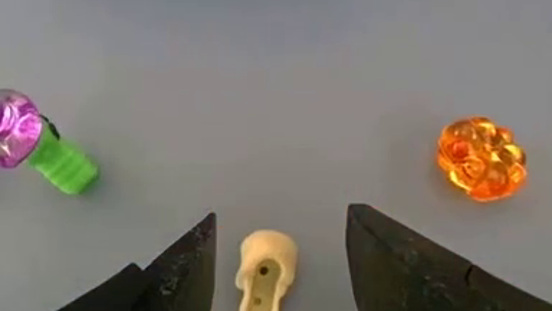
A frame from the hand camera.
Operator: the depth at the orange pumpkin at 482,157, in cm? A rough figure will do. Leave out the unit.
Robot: 12
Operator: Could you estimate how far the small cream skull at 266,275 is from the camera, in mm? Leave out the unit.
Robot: 124
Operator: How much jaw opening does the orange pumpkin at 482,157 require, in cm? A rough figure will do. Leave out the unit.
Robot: 2
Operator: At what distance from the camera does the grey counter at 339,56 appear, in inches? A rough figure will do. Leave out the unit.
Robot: 6
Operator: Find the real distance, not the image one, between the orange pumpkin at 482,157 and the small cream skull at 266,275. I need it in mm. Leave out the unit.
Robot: 66
